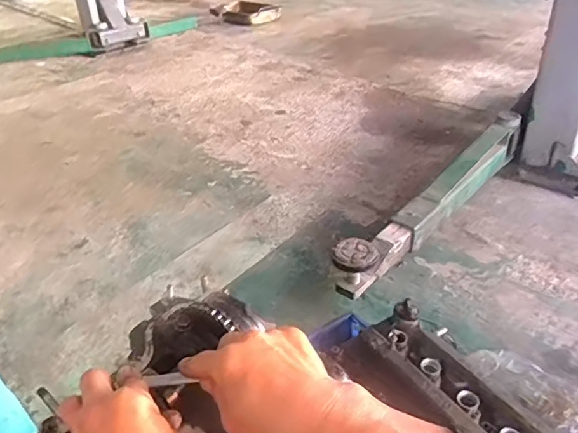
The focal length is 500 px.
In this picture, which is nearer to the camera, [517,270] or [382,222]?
[517,270]

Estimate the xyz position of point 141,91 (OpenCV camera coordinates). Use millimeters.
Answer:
(-827, -702, 2785)

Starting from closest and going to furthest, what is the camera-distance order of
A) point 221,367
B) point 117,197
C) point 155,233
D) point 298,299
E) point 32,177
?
point 221,367
point 298,299
point 155,233
point 117,197
point 32,177

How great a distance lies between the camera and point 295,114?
2.397 meters

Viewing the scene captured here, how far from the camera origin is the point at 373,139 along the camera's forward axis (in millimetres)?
2142

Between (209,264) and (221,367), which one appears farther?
(209,264)

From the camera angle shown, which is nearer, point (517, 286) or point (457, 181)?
point (517, 286)

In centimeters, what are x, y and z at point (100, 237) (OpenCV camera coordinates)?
(-57.1, 6.4, 150.4)

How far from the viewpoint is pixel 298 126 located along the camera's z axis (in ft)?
7.548

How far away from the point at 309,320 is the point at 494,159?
90.0 centimetres

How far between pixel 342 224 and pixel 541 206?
2.131 ft

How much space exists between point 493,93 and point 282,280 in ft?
5.742

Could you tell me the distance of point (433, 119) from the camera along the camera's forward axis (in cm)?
225.0

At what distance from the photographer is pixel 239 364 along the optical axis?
34.8cm

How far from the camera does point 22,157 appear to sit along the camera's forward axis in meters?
2.034

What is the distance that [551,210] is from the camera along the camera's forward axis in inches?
62.97

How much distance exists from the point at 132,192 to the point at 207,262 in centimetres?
56.4

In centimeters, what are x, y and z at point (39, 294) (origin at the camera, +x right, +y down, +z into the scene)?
(-67.2, 21.0, 134.2)

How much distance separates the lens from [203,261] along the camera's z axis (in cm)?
131.9

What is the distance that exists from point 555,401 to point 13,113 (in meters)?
2.360

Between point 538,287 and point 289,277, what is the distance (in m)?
0.663

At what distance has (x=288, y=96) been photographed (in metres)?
2.554

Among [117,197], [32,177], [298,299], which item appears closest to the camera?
[298,299]
